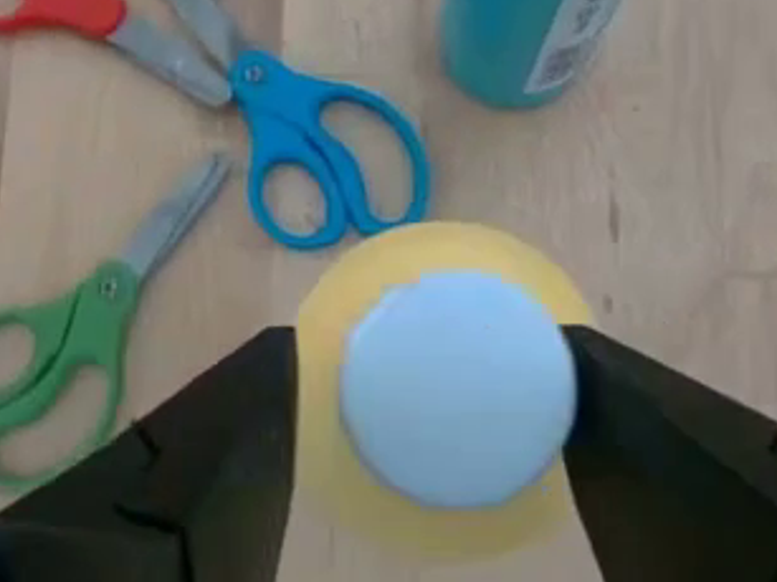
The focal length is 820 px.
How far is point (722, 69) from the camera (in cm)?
26.1
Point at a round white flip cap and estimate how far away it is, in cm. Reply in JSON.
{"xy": [459, 368], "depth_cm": 9.8}
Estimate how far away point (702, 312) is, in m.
0.247
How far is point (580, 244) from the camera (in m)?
0.255
